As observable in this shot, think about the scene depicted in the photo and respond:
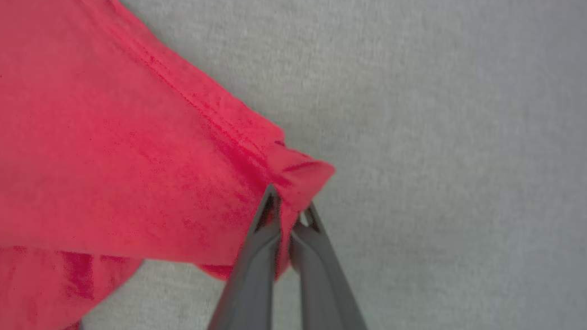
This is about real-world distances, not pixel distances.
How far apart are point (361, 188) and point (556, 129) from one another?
14.6cm

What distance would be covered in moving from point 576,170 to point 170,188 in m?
0.265

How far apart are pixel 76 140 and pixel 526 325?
0.298 meters

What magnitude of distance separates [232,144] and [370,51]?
0.101 meters

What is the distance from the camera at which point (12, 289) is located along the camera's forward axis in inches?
5.24

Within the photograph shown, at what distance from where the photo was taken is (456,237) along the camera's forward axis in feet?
0.556

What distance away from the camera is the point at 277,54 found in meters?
0.163

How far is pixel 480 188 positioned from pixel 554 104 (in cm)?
8.4

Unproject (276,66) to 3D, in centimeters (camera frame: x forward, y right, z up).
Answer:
(16.2, -1.0, 5.8)

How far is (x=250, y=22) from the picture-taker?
16.3 cm

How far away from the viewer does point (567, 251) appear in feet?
0.596

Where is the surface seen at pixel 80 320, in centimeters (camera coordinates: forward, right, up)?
(13.9, -11.8, -8.6)

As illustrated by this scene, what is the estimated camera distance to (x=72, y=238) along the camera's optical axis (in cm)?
13.6

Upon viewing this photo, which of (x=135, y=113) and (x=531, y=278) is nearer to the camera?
(x=135, y=113)

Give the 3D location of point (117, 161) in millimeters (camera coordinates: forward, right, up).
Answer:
(144, -96, 2)

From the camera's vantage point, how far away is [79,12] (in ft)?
0.485

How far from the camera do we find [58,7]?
0.146 metres

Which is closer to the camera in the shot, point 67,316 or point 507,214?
point 67,316

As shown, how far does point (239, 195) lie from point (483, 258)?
156mm

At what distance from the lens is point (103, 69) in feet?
0.483

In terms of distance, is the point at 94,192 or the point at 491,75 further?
the point at 491,75
